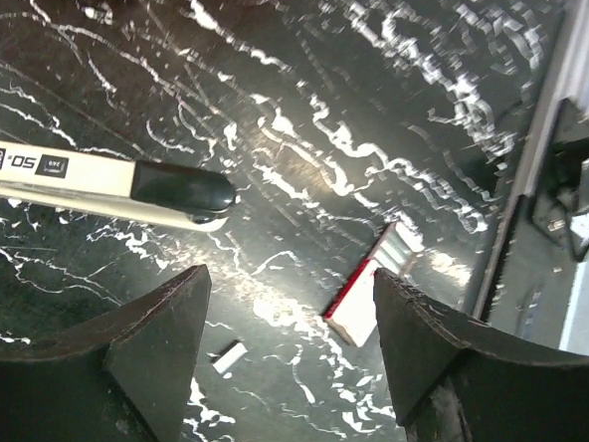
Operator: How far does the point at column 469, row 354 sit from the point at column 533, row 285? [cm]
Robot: About 45.5 centimetres
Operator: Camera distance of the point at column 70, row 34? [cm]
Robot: About 27.8 centimetres
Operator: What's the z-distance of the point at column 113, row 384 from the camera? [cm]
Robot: About 7.2 centimetres
